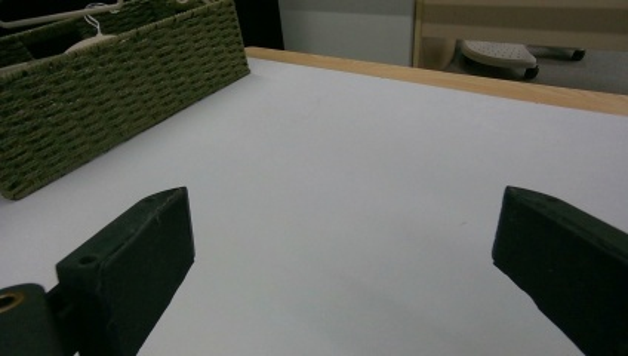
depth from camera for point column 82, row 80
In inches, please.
It's 14.6 inches away.
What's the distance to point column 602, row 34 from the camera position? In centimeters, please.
About 108.0 centimeters from the camera.
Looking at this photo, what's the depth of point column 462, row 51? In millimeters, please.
Point column 462, row 51 sits about 1794 millimeters away.
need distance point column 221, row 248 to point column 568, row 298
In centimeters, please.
23.9 centimeters
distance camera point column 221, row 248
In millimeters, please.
Roughly 267 millimeters from the viewpoint.
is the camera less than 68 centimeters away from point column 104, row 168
Yep
